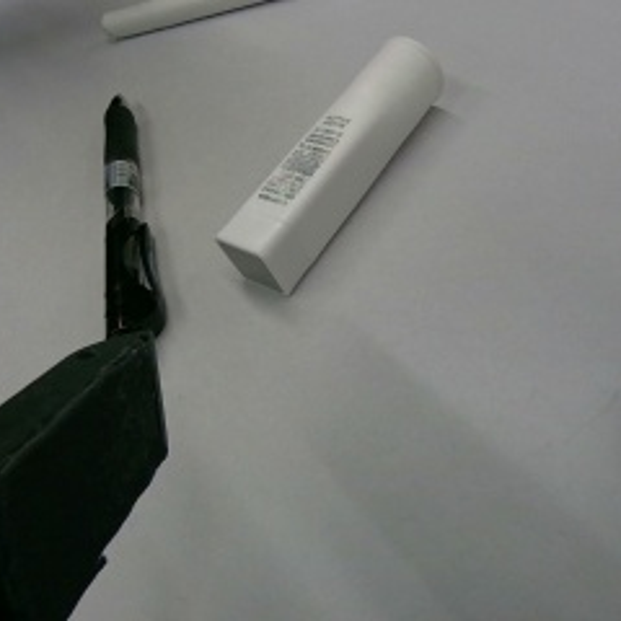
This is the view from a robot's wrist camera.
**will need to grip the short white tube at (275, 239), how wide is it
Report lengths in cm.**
2.2 cm

